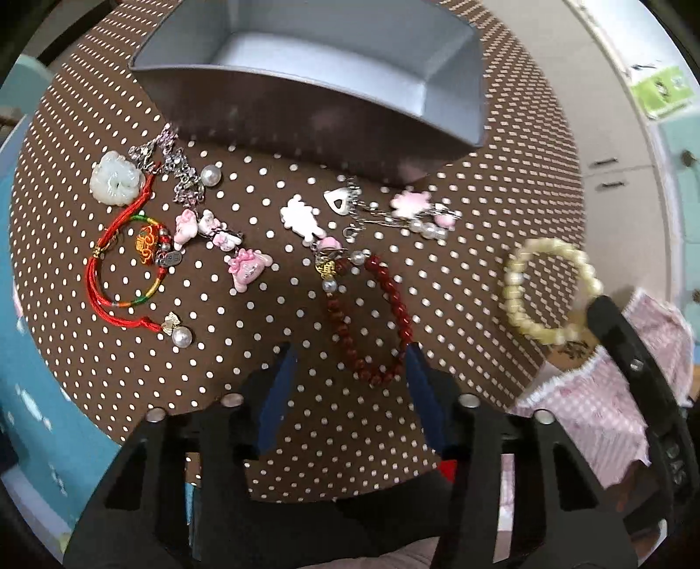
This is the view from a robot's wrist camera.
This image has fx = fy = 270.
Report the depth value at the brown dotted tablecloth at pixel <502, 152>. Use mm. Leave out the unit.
203
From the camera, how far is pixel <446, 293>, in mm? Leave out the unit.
184
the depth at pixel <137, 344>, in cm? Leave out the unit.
13.3
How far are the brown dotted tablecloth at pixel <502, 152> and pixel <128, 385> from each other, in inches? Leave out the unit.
14.3
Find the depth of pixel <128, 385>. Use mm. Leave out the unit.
130
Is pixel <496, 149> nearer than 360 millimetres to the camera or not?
Yes
